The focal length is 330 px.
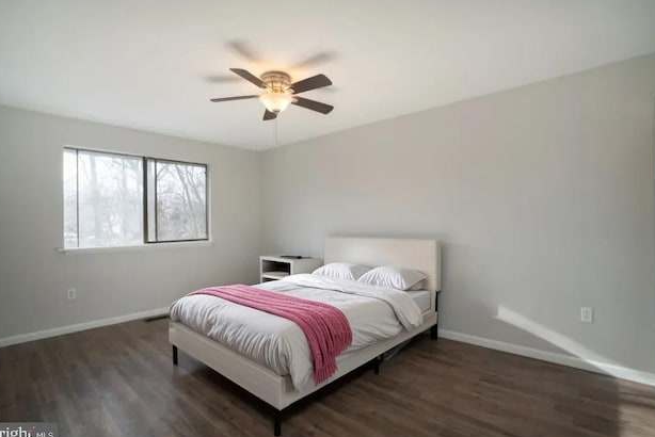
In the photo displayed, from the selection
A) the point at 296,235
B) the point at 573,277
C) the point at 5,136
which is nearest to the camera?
the point at 573,277

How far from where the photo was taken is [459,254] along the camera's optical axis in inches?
135

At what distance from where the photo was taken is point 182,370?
2763 millimetres

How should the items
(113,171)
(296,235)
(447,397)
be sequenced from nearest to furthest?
(447,397)
(113,171)
(296,235)

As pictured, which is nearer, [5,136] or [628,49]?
[628,49]

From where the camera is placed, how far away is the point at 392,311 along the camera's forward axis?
2.81 metres

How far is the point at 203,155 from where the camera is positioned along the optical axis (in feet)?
16.0

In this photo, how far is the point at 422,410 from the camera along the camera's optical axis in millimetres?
2170

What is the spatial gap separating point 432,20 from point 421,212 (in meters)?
2.08

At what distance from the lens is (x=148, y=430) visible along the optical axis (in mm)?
1973

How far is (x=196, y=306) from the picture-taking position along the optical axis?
107 inches

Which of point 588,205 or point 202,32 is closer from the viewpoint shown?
point 202,32

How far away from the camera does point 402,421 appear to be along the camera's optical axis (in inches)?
80.9

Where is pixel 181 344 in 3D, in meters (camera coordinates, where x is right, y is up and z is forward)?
(-1.25, -1.08, 2.79)

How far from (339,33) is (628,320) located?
120 inches

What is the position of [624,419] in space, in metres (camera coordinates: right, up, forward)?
(1.87, -1.27, 2.07)

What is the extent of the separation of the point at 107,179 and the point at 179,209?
3.18 ft

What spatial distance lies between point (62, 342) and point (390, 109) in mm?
4292

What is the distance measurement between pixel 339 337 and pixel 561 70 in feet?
9.26

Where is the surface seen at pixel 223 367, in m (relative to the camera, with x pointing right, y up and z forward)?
(-0.75, -1.07, 2.34)

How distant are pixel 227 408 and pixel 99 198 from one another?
3212 millimetres

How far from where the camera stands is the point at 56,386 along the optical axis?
248 centimetres
